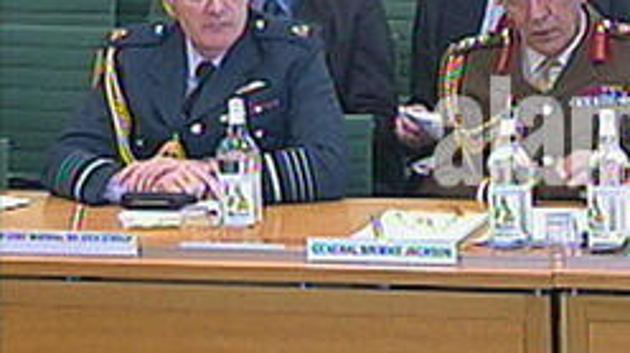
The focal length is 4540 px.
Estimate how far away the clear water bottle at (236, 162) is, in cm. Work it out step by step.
Edge pixels: (237, 96), (240, 227)
Actual size ≈ 25.6 cm
Apparent size = sqrt((240 - 237)^2 + (227 - 96)^2) = 131 px
Distance from the camera = focal length * actual size / apparent size = 4540 * 25.6 / 131 = 887.2 cm
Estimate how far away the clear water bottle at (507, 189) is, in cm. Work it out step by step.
Edge pixels: (510, 115), (510, 247)
Actual size ≈ 24.5 cm
Apparent size = 247 - 115 = 132 px
Distance from the camera = focal length * actual size / apparent size = 4540 * 24.5 / 132 = 842.7 cm
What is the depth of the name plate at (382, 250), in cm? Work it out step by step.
Edge pixels: (305, 249), (459, 254)
Actual size ≈ 27.7 cm
Apparent size = sqrt((459 - 305)^2 + (254 - 249)^2) = 154 px
Distance from the camera = focal length * actual size / apparent size = 4540 * 27.7 / 154 = 816.6 cm
